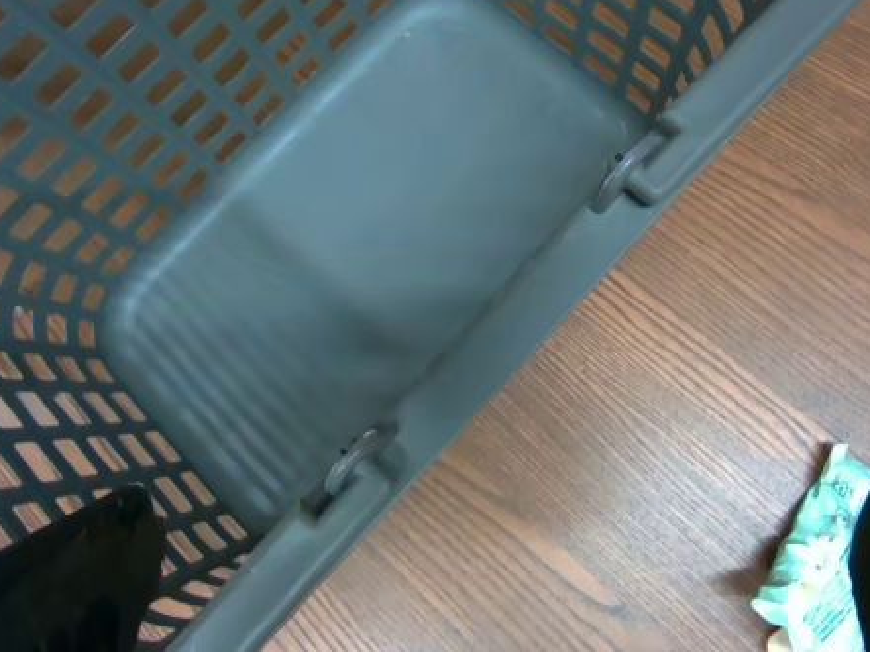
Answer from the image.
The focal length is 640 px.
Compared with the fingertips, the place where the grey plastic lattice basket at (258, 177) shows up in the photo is higher.
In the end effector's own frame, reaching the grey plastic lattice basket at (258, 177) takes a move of 15.5 cm to the left, 4.8 cm down and 37.0 cm forward.
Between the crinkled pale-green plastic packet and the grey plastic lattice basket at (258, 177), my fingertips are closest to the crinkled pale-green plastic packet.
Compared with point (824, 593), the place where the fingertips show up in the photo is higher.
